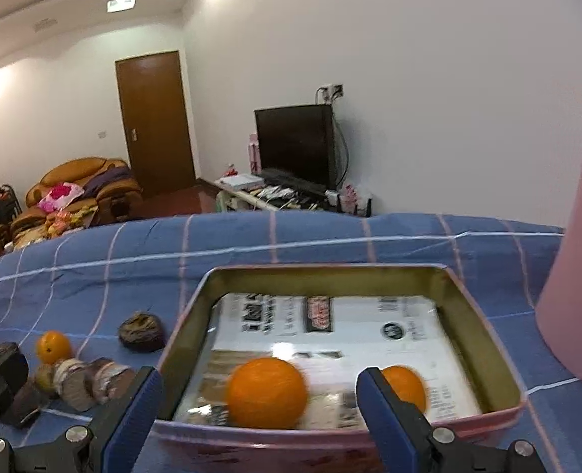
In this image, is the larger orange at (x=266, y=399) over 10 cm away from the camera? yes
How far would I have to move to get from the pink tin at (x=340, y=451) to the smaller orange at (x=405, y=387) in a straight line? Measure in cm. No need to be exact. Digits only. 6
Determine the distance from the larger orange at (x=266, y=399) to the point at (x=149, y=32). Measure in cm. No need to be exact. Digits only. 483
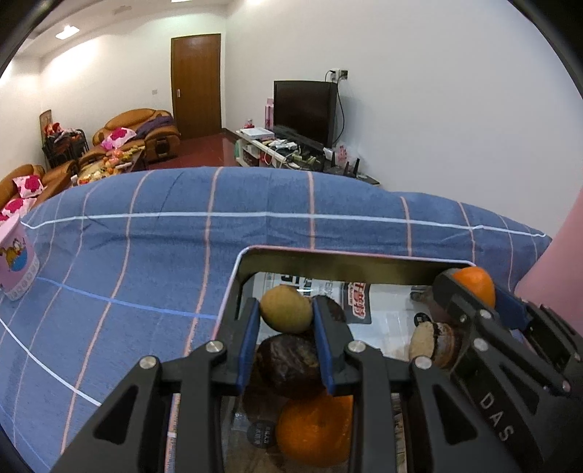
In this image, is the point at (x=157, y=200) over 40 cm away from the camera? no
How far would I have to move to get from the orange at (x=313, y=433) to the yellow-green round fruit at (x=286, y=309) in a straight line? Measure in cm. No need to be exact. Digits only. 6
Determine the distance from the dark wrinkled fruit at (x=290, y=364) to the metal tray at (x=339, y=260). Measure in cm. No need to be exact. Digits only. 9
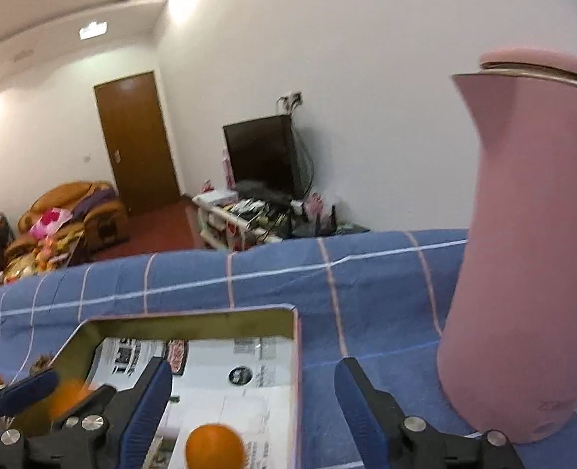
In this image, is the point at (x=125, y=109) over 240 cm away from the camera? yes
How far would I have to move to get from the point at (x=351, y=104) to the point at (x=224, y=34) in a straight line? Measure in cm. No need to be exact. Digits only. 140
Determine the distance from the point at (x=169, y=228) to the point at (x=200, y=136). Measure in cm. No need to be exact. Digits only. 112
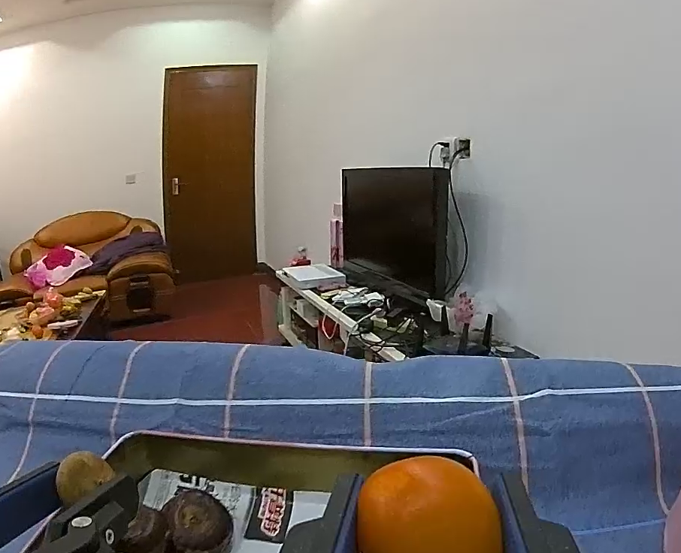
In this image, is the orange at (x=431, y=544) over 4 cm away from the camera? yes
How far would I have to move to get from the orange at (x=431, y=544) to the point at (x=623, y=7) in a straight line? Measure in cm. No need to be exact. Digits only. 134
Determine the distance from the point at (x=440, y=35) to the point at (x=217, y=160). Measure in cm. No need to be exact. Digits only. 302
